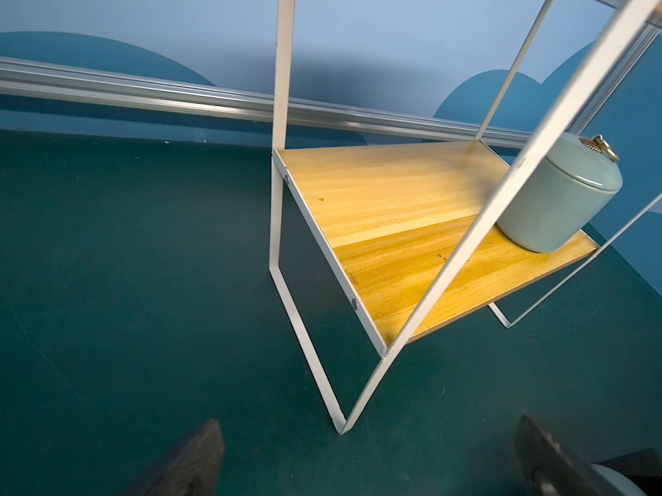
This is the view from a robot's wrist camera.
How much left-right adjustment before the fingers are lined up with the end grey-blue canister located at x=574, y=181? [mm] right: 153 mm
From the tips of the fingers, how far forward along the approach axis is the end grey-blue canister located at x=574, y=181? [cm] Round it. roughly 16 cm
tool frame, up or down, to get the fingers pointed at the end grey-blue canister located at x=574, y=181 up
